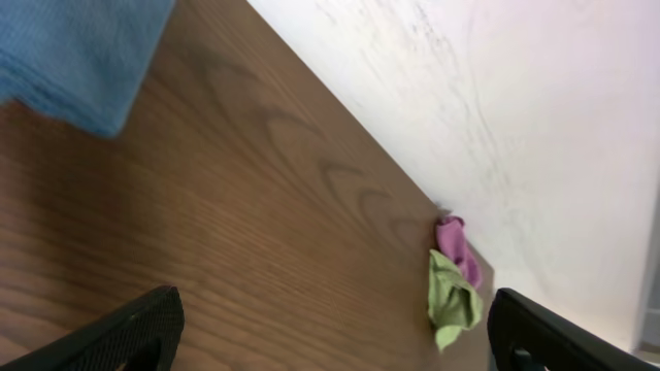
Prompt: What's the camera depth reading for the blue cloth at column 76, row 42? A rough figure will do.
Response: Maybe 0.16 m.

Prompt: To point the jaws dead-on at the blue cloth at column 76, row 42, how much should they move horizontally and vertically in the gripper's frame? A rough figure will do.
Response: Go 0.12 m to the left and 0.06 m up.

